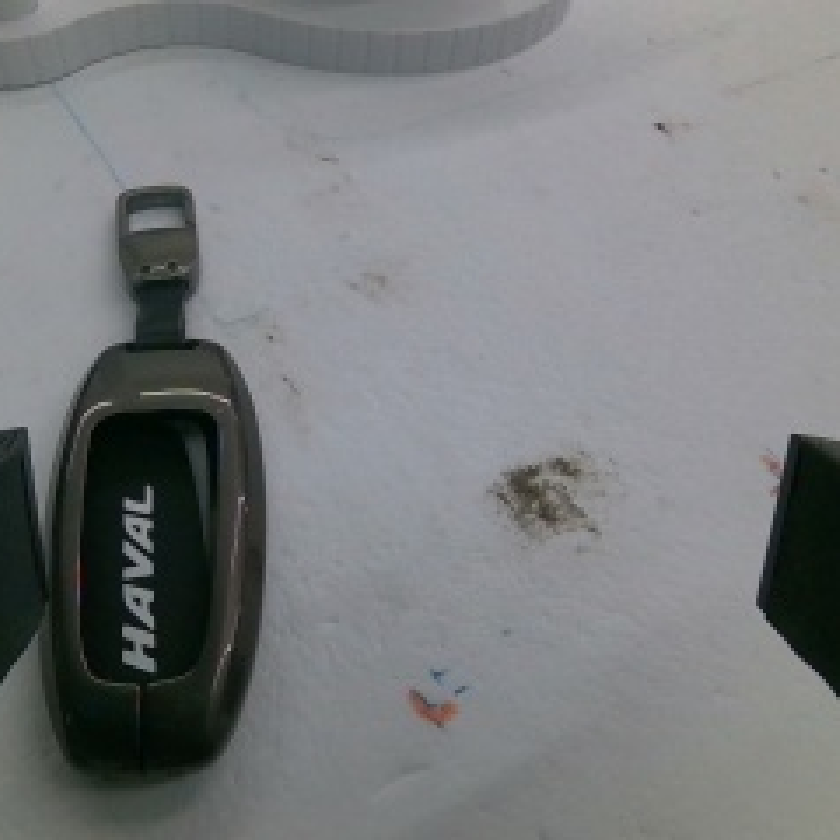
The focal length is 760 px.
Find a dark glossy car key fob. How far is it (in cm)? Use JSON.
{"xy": [159, 481], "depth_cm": 15.1}
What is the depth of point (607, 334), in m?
0.198
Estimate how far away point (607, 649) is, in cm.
14.8
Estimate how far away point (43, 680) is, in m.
0.131
